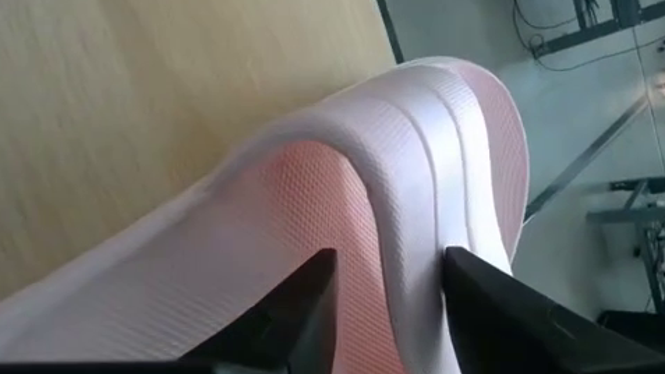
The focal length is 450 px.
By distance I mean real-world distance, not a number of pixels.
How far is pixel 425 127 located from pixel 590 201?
319.8cm

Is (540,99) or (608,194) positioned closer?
(540,99)

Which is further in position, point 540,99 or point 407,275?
point 540,99

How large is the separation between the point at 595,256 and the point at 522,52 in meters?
1.381

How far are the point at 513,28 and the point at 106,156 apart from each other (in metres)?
2.725

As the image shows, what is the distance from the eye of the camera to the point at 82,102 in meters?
0.121

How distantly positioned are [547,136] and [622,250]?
1.206 m

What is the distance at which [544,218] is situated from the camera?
7.912ft

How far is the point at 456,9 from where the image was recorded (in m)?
2.114

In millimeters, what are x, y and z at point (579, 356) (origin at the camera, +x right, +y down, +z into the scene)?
(32, 22, 57)

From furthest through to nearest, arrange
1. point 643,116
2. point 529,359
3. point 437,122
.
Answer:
point 643,116, point 437,122, point 529,359

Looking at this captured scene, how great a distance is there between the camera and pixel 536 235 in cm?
232.3

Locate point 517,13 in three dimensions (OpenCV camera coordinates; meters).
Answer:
(1.054, -0.986, 2.516)

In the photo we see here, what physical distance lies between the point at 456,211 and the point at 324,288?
0.045m

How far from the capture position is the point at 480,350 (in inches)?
3.17

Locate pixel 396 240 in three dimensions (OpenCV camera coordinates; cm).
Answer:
(1.4, 1.1, 9.4)

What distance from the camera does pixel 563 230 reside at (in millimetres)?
2547

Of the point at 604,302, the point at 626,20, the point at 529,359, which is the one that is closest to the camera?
the point at 529,359

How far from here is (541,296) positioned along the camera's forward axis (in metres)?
0.076

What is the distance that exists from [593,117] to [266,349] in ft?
11.700

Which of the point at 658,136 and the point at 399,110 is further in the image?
the point at 658,136

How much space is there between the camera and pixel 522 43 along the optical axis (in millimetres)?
2513

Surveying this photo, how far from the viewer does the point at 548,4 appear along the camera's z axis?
274.8cm
